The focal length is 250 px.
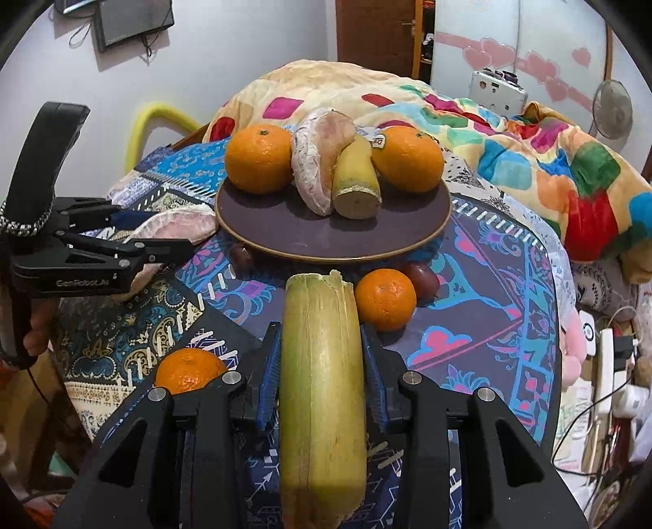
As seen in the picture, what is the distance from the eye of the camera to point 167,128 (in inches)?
39.45

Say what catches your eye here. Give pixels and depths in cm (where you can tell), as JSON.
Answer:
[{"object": "colourful blanket", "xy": [530, 155]}, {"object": "small orange", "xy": [188, 370], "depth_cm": 9.0}, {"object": "brown plate", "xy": [326, 240], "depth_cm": 16.8}]

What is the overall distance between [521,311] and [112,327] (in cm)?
29.0

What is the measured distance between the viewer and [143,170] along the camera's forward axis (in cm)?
48.8

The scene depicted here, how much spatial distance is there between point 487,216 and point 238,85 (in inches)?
68.94

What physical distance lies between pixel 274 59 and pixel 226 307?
2.095 meters

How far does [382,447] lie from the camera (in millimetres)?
93

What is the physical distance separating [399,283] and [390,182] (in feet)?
0.328

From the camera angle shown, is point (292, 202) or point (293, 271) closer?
point (293, 271)

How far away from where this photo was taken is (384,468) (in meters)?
0.086

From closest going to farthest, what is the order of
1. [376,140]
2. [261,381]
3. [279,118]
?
[261,381] → [376,140] → [279,118]

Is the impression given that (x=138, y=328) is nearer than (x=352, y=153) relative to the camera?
Yes

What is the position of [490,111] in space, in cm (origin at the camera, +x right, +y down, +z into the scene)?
(67.4, -62.3, 66.8)

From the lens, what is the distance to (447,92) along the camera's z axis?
4.342 feet

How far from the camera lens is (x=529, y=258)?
0.157m

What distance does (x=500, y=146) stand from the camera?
1.209 feet

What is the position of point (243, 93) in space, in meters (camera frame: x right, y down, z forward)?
(-0.224, -0.525, 0.589)

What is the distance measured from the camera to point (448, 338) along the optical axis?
0.127m
